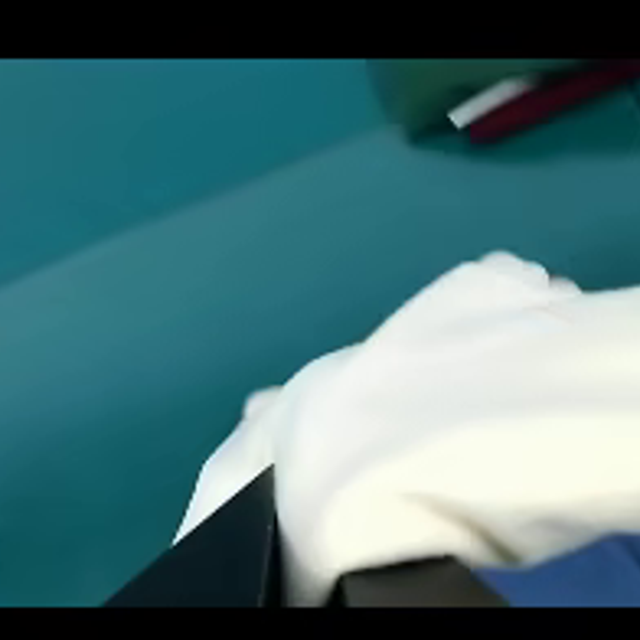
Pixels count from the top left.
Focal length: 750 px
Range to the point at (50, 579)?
53.8 centimetres.

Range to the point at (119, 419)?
58.4 centimetres.

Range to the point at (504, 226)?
56.5 centimetres.

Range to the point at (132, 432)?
57.5 centimetres.

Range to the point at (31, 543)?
55.6 centimetres.

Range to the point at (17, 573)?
54.7 centimetres.

